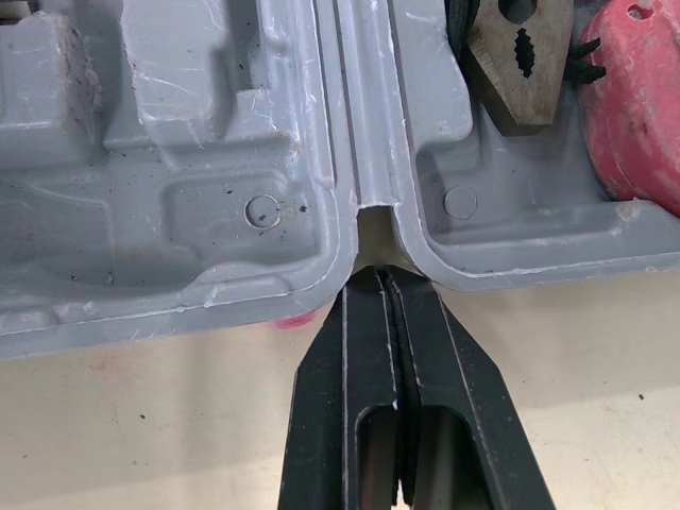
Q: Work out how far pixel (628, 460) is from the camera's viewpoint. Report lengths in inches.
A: 4.8 in
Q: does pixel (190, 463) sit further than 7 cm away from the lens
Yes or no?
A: yes
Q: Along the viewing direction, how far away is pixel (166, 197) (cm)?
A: 10.1 cm
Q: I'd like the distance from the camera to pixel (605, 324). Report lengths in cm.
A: 12.2 cm
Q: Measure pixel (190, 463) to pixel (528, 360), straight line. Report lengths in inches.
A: 3.9 in
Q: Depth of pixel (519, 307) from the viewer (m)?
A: 0.117 m
